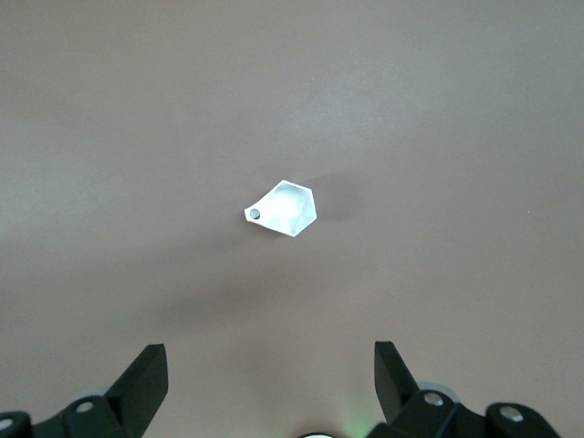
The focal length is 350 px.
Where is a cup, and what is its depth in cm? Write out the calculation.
Position in the image: (284, 208)
Edge pixels: (260, 199), (316, 217)
Size in the image = sqrt((316 - 260)^2 + (217 - 199)^2) = 59 px
True size ≈ 9.5 cm
Depth = focal length * true size / size in the image = 350 * 9.5 / 59 = 56.4 cm
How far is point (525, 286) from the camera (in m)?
0.639
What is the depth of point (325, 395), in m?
0.683
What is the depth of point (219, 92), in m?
0.592
